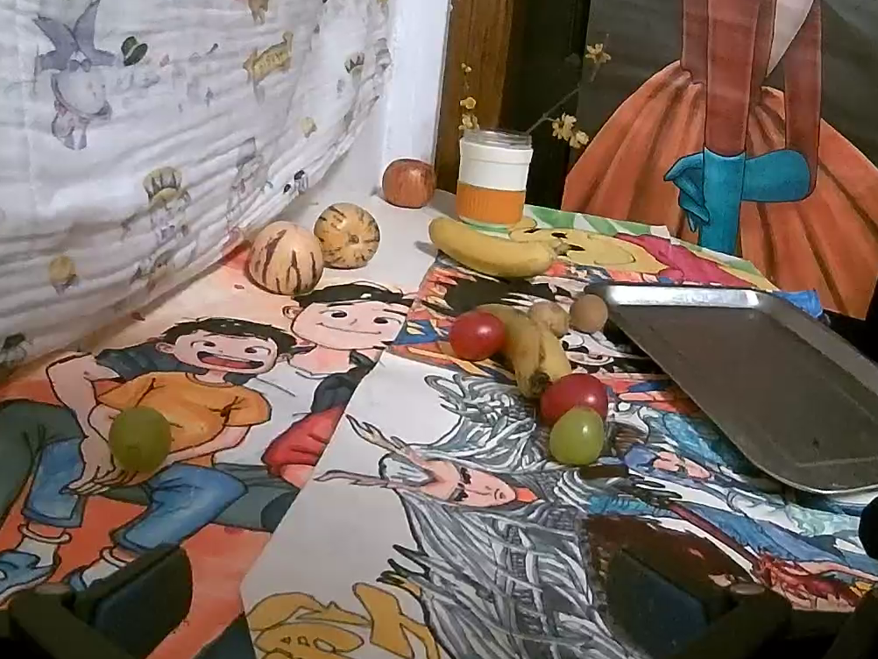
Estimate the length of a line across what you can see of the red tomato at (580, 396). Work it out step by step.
Actual span ≈ 3.2 cm
Endpoints: (540, 401), (606, 393)
Apparent span = √((606 − 540)² + (401 − 393)²) = 66 px
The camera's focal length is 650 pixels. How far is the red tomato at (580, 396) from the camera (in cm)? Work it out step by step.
Depth = focal length × actual span ÷ apparent span = 650 × 3.2 ÷ 66 = 31.5 cm
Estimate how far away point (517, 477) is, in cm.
26.8
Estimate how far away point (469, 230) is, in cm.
55.0
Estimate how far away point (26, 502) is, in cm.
20.7
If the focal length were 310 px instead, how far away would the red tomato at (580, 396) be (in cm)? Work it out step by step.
Depth = focal length × actual span ÷ apparent span = 310 × 3.2 ÷ 66 = 15.0 cm
